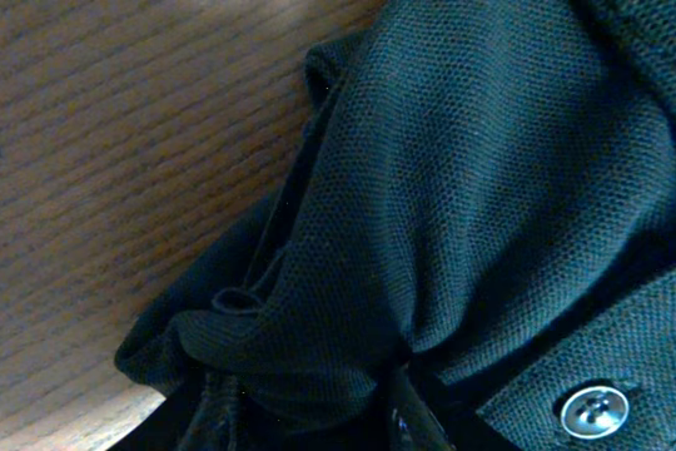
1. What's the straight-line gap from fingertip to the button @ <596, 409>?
2.6 in
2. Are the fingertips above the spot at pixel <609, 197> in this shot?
no
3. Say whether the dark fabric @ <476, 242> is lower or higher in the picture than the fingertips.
higher
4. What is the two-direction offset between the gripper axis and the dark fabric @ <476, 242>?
right: 1.4 in, up: 1.2 in
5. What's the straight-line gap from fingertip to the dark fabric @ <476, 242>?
1.9 in
